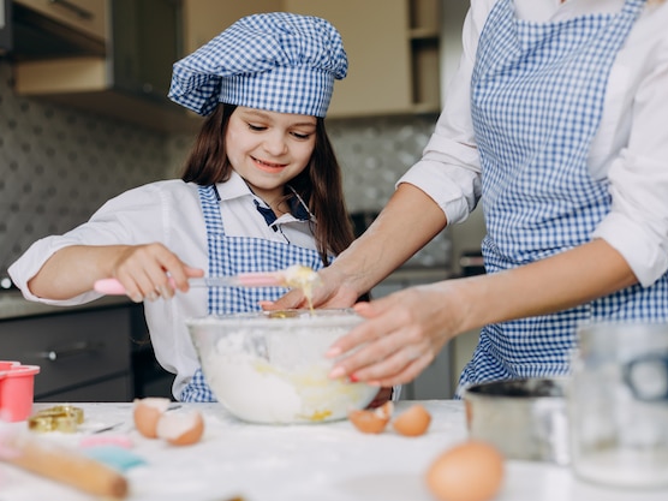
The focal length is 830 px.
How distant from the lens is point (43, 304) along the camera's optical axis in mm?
1969

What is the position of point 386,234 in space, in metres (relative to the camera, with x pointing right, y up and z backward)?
(0.08, 0.03, -1.33)

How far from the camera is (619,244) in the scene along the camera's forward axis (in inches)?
38.5

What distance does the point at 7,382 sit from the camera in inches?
39.0

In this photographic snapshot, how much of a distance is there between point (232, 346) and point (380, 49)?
2.83 meters

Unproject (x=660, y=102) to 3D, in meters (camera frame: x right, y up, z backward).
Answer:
(0.40, 0.18, -1.03)

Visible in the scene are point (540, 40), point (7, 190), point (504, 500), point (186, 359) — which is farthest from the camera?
point (7, 190)

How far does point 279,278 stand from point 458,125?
1.66 ft

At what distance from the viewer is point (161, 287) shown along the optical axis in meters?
1.01

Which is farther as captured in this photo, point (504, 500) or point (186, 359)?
point (186, 359)

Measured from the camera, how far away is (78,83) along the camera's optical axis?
2.73m

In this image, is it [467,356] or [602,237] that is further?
[467,356]

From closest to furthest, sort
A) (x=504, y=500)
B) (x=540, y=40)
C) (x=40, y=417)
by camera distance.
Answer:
(x=504, y=500) < (x=40, y=417) < (x=540, y=40)

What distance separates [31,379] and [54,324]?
3.60 ft

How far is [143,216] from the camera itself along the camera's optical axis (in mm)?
1427

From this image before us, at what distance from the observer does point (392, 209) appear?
1.35 metres

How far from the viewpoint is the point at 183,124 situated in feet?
11.9

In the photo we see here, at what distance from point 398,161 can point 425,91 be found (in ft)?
1.13

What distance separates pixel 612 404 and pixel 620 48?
1.90ft

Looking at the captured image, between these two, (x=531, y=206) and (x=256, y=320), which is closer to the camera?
(x=256, y=320)

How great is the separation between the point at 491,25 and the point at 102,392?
153 cm

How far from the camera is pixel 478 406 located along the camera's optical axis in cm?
77

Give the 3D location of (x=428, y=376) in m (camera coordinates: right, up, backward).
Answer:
(0.35, -0.46, -3.04)
